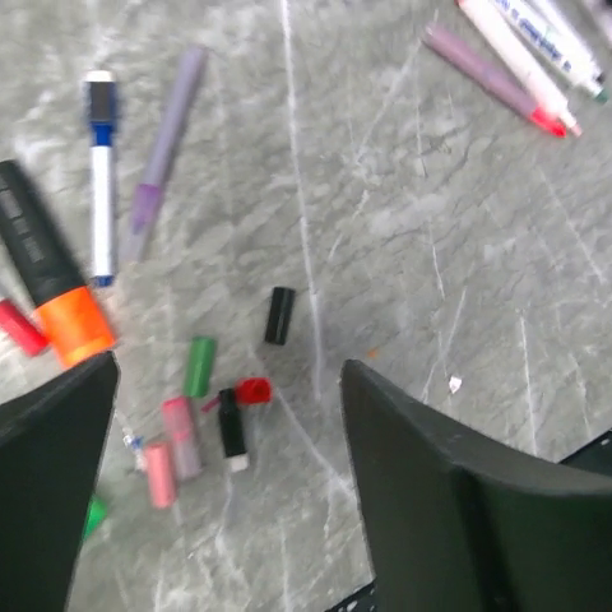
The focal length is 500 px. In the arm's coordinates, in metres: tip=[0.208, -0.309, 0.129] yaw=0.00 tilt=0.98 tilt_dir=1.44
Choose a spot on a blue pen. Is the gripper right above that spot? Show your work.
Blue pen: at (101, 79)
Where the gripper would land: (200, 361)
Gap right in the picture ~ -0.053 m
Gap up in the picture ~ 0.143 m
Picture right, in the arm's axes = (cos(yaw), sin(yaw)) = (cos(0.00), sin(0.00)) = (1.000, 0.000)
Picture up, in the arm's axes = (-sin(yaw), cos(yaw)) = (0.000, 1.000)
Move = gap right * picture right + gap up * picture up = -0.053 * (1.000, 0.000) + 0.143 * (0.000, 1.000) = (-0.053, 0.143) m
Target = tip + move = (0.208, -0.309) + (-0.053, 0.143) = (0.155, -0.166) m
Distance to move = sqrt((-0.053)**2 + 0.143**2) = 0.153 m
Lined up (within 0.02 m)? 0.153 >= 0.02, so no
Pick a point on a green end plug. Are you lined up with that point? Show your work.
Green end plug: at (98, 517)
Where the gripper would land: (200, 361)
Gap right in the picture ~ -0.048 m
Gap up in the picture ~ -0.076 m
Picture right, in the arm's axes = (cos(yaw), sin(yaw)) = (cos(0.00), sin(0.00)) = (1.000, 0.000)
Picture up, in the arm's axes = (-sin(yaw), cos(yaw)) = (0.000, 1.000)
Move = gap right * picture right + gap up * picture up = -0.048 * (1.000, 0.000) + (-0.076) * (0.000, 1.000) = (-0.048, -0.076) m
Target = tip + move = (0.208, -0.309) + (-0.048, -0.076) = (0.160, -0.385) m
Distance to move = sqrt((-0.048)**2 + (-0.076)**2) = 0.090 m
Lined up (within 0.02 m)? 0.090 >= 0.02, so no
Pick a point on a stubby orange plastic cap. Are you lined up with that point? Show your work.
Stubby orange plastic cap: at (75, 328)
Where the gripper would land: (200, 361)
Gap right in the picture ~ -0.060 m
Gap up in the picture ~ 0.016 m
Picture right, in the arm's axes = (cos(yaw), sin(yaw)) = (cos(0.00), sin(0.00)) = (1.000, 0.000)
Picture up, in the arm's axes = (-sin(yaw), cos(yaw)) = (0.000, 1.000)
Move = gap right * picture right + gap up * picture up = -0.060 * (1.000, 0.000) + 0.016 * (0.000, 1.000) = (-0.060, 0.016) m
Target = tip + move = (0.208, -0.309) + (-0.060, 0.016) = (0.148, -0.293) m
Distance to move = sqrt((-0.060)**2 + 0.016**2) = 0.062 m
Lined up (within 0.02 m)? 0.062 >= 0.02, so no
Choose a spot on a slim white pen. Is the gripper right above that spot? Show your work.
Slim white pen: at (525, 66)
Where the gripper would land: (200, 361)
Gap right in the picture ~ 0.188 m
Gap up in the picture ~ 0.174 m
Picture right, in the arm's axes = (cos(yaw), sin(yaw)) = (cos(0.00), sin(0.00)) = (1.000, 0.000)
Picture up, in the arm's axes = (-sin(yaw), cos(yaw)) = (0.000, 1.000)
Move = gap right * picture right + gap up * picture up = 0.188 * (1.000, 0.000) + 0.174 * (0.000, 1.000) = (0.188, 0.174) m
Target = tip + move = (0.208, -0.309) + (0.188, 0.174) = (0.396, -0.135) m
Distance to move = sqrt(0.188**2 + 0.174**2) = 0.256 m
Lined up (within 0.02 m)? 0.256 >= 0.02, so no
